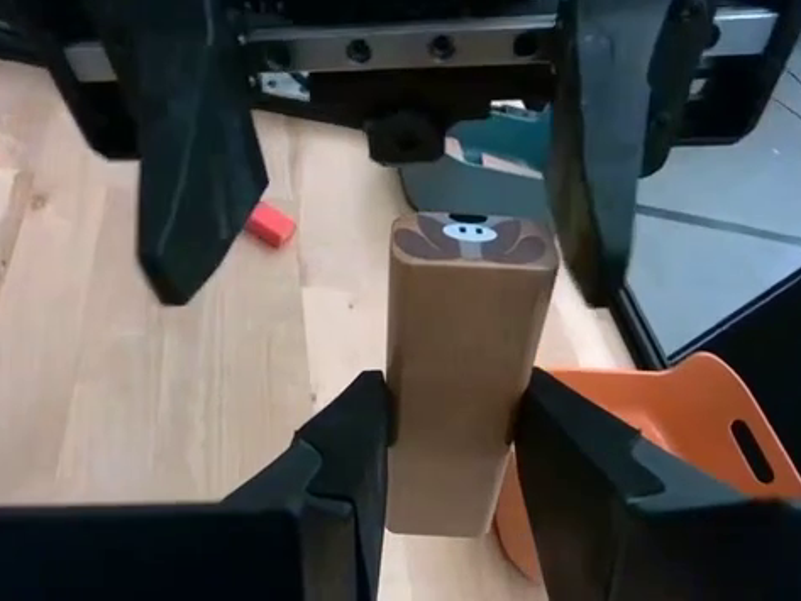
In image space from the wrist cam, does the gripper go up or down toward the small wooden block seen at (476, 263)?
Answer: Head up to aim at the small wooden block seen at (476, 263).
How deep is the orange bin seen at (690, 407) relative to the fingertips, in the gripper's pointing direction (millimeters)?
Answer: About 271 mm along the axis.
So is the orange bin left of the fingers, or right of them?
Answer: For the orange bin, it's right.
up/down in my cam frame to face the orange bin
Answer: Down, in the image.
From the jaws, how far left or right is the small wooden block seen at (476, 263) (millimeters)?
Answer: Something like 2 mm to the right.
